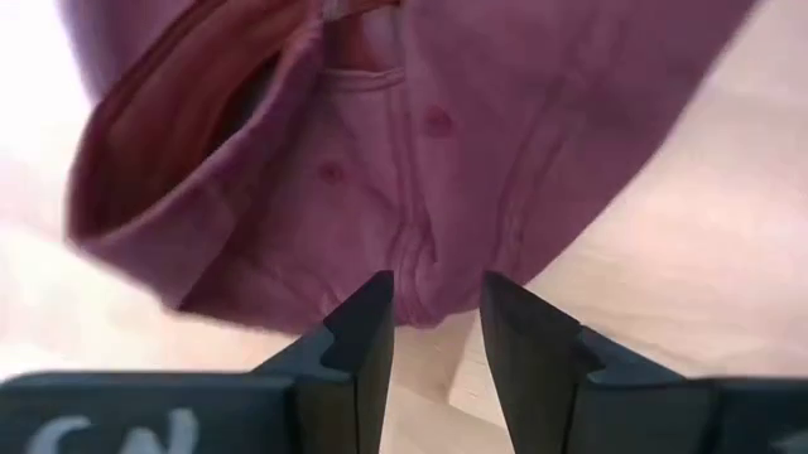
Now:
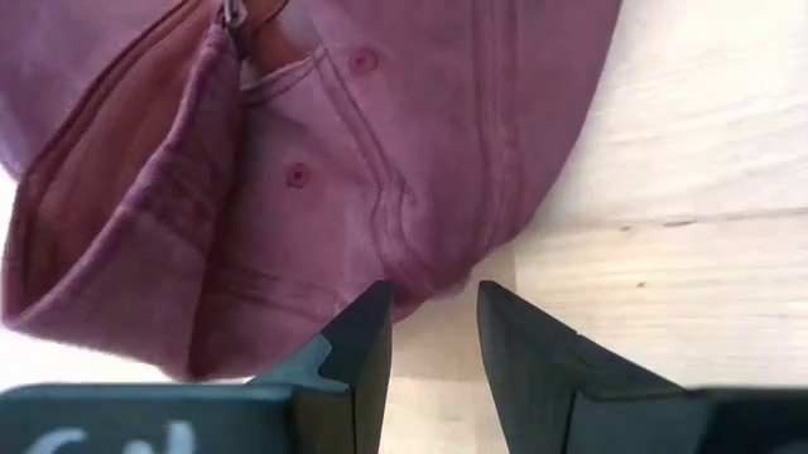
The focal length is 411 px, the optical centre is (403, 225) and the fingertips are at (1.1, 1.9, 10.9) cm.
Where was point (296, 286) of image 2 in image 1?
[292, 262]
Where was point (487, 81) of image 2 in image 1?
[520, 175]
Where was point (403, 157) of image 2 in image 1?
[437, 214]
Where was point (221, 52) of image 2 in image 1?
[315, 47]
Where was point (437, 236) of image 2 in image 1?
[441, 290]
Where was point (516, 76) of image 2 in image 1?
[542, 183]
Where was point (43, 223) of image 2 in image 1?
[109, 148]
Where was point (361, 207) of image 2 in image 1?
[382, 233]
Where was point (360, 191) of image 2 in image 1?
[383, 214]
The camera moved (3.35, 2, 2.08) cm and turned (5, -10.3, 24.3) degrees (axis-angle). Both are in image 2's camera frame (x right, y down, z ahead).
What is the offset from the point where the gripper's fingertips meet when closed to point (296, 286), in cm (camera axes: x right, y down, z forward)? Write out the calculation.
In image 1: (292, 262)
Lens distortion: small
Corrected for the turn = (292, 262) rotated by (-5, 10.3, -24.3) degrees = (397, 323)
Parallax in x = 397 − 296 = 101 px
Pixels from centre = 397 − 403 = -6 px
Depth = (focal length × move right − pixels from centre × move ahead) ÷ parallax = (411 × 3.35 − (-6) × 2.08) ÷ 101 = (1376.85 − (-12.48)) ÷ 101 = 1389.33 ÷ 101 = 13.8 cm
Right of the camera = (x − centre x) × depth ÷ focal length = (296 − 403) × 13.8 ÷ 411 = -3.6 cm
Down from the camera = (y − centre y) × depth ÷ focal length = (286 − 225) × 13.8 ÷ 411 = 2.0 cm
Offset = (right, down, depth) − fingertips = (-3.6, 2.0, 13.8) − (1.1, 1.9, 10.9) = (-4.7, 0.1, 2.9) cm
Would the fingertips close on that exact spot? no
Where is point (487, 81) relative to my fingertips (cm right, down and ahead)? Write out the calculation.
In image 1: (520, 175)
Lens distortion: small
Corrected for the turn = (520, 175) rotated by (-5, 10.3, -24.3) degrees = (575, 146)
Parallax in x = 575 − 487 = 88 px
Pixels from centre = 575 − 403 = 172 px
Depth = (focal length × move right − pixels from centre × move ahead) ÷ parallax = (411 × 3.35 − 172 × 2.08) ÷ 88 = (1376.85 − 357.76) ÷ 88 = 1019.09 ÷ 88 = 11.6 cm
Right of the camera = (x − centre x) × depth ÷ focal length = (487 − 403) × 11.6 ÷ 411 = 2.4 cm
Down from the camera = (y − centre y) × depth ÷ focal length = (81 − 225) × 11.6 ÷ 411 = -4.1 cm
Offset = (right, down, depth) − fingertips = (2.4, -4.1, 11.6) − (1.1, 1.9, 10.9) = (1.3, -6.0, 0.7) cm
Would the fingertips close on that exact spot? no
